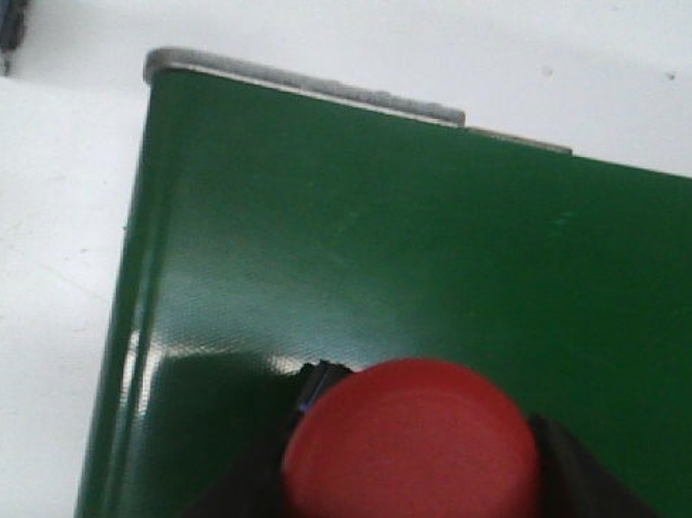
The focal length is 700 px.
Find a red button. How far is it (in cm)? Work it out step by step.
Location: (413, 470)
Endpoints: (287, 510), (538, 493)
Size in pixels = √((538 - 287)² + (510 - 493)²) = 252 px
Actual size ≈ 3.5 cm
Depth = focal length × actual size / size in pixels = 700 × 3.5 / 252 = 9.7 cm
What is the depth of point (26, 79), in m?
0.228
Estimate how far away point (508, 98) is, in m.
0.273
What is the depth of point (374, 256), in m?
0.178
